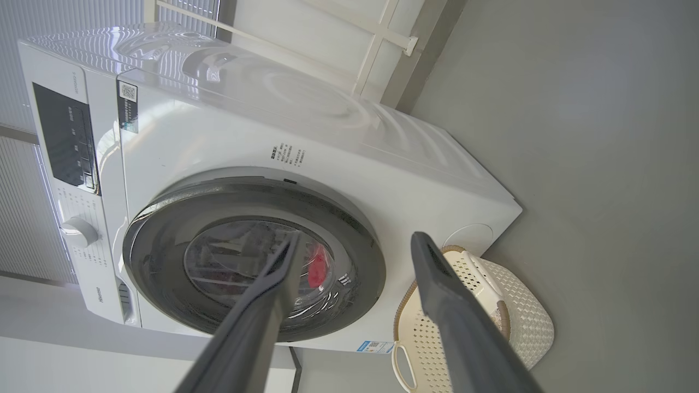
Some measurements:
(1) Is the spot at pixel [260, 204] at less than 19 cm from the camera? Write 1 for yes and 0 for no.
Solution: 0
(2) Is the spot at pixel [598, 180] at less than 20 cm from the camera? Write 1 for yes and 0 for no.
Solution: 0
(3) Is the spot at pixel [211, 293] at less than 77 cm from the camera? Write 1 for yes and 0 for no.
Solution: 1
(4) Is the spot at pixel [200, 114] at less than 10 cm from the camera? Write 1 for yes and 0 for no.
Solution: 0
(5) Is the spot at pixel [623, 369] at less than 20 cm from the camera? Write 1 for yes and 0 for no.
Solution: 0
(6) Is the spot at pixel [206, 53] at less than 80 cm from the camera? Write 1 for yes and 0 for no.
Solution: 1
